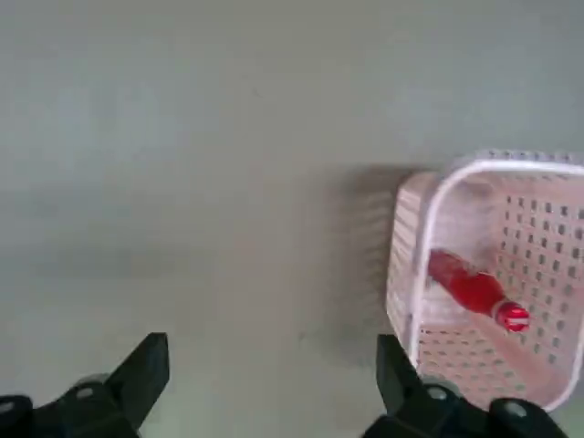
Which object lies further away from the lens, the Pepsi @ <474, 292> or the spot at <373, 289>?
The spot at <373, 289>

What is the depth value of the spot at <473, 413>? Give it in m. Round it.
0.09 m

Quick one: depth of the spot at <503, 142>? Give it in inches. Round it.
20 in

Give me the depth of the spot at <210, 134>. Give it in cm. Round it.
49 cm

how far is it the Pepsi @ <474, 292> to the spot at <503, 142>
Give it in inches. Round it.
9 in

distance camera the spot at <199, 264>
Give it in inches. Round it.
21 in

